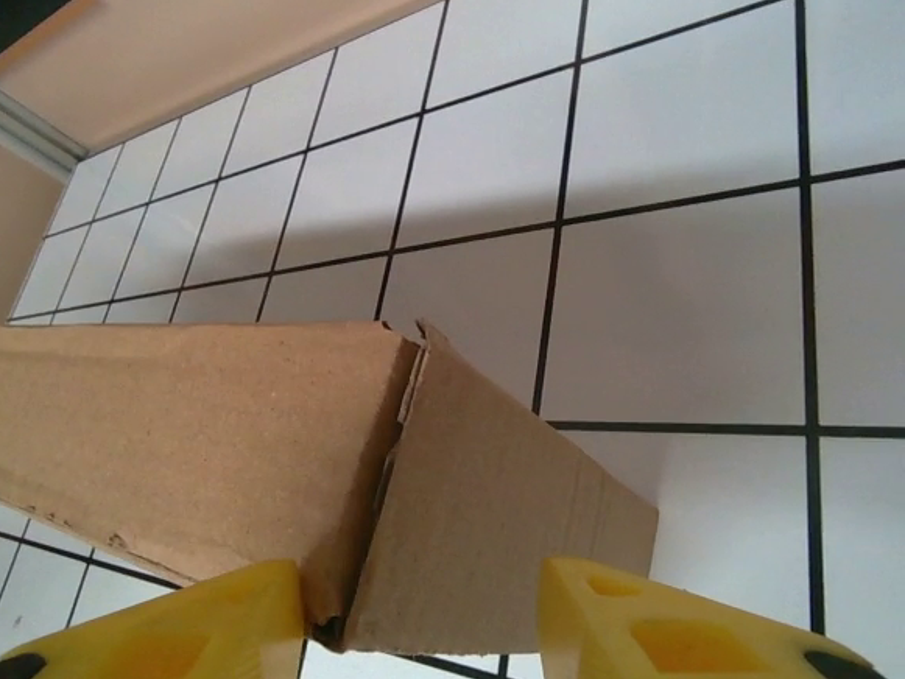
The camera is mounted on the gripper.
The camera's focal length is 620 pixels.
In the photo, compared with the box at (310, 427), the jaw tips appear lower.
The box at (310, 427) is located 3.5 cm from the end effector's fingertips.
